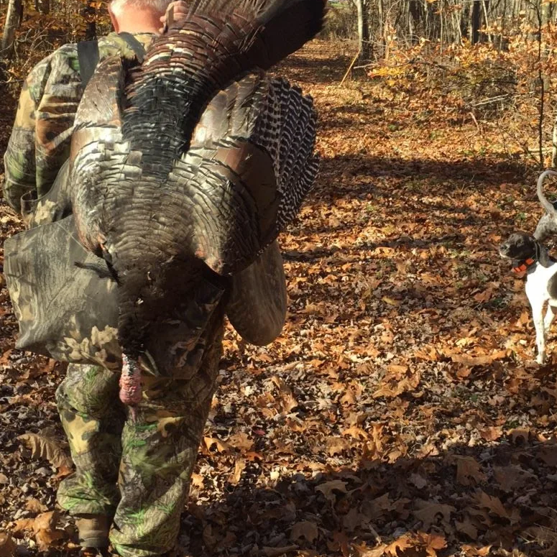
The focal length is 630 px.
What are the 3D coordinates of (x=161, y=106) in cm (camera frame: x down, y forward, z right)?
(-43, 160, -29)

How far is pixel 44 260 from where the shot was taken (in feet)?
7.52

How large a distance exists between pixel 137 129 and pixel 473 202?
1021 centimetres

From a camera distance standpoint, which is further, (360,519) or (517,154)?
(517,154)

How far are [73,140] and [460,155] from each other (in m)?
13.6

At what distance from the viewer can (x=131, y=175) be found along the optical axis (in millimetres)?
1584

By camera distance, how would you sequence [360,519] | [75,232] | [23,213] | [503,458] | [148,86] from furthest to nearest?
[503,458], [360,519], [23,213], [75,232], [148,86]

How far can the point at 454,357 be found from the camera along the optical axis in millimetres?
6052

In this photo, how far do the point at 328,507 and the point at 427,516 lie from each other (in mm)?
631

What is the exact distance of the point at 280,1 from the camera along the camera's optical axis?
1.61m

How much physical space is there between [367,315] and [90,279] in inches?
212

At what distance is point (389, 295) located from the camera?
7687 mm

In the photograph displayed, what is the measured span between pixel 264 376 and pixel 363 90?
1872 cm

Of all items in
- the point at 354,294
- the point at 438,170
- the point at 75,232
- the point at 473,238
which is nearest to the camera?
the point at 75,232

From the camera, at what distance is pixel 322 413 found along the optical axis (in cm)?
525

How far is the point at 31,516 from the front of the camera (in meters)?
3.78

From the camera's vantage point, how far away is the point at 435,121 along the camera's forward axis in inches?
686

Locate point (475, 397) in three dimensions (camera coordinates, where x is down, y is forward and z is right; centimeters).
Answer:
(104, 547, 172)

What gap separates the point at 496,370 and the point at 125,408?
397 cm

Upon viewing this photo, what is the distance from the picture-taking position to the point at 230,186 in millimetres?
1565

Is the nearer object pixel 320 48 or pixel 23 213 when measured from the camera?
pixel 23 213

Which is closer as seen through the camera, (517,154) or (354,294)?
(354,294)

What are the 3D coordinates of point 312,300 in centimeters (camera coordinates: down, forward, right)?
(27, 757, 41)
